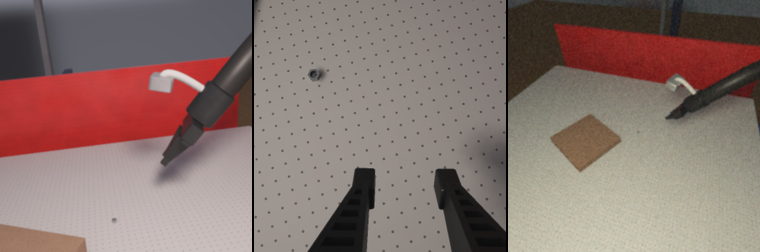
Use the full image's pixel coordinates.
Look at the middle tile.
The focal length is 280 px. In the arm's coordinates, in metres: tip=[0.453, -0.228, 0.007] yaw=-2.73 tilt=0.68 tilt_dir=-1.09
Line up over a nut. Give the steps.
Nut: at (311, 73)
Where the gripper would land if lowered straight down: (402, 179)
Error right in the image ≈ -0.081 m
Error up in the image ≈ 0.092 m
Image right, in the arm's axes = (cos(yaw), sin(yaw)) = (cos(-2.73), sin(-2.73)) = (-0.916, -0.400)
Image up, in the arm's axes = (-sin(yaw), cos(yaw)) = (0.400, -0.916)
Move = error right · image right + error up · image up = -0.081 · (-0.916, -0.400) + 0.092 · (0.400, -0.916) = (0.111, -0.052) m
New position = tip + move = (0.453, -0.228) + (0.111, -0.052) = (0.564, -0.280) m
Distance to move = √(0.111² + (-0.052)²) = 0.123 m
Lined up already (within 0.02 m)? 0.123 ≥ 0.02, so no
